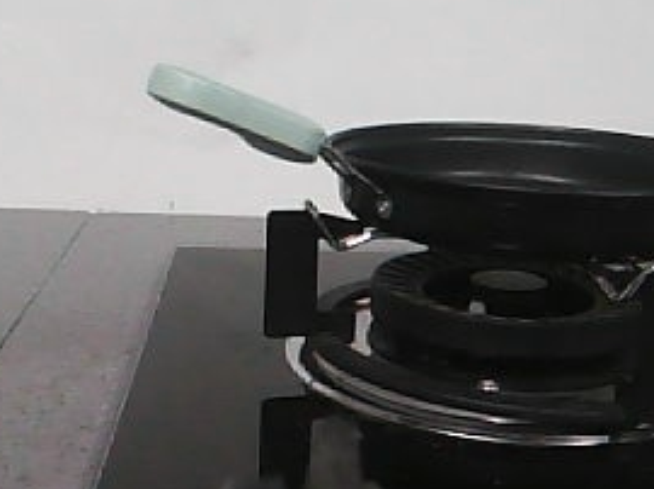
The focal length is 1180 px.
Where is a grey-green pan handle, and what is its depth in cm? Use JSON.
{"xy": [289, 136], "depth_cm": 39.8}
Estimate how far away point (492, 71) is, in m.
0.727
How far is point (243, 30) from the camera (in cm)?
71.5
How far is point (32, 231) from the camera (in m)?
0.697
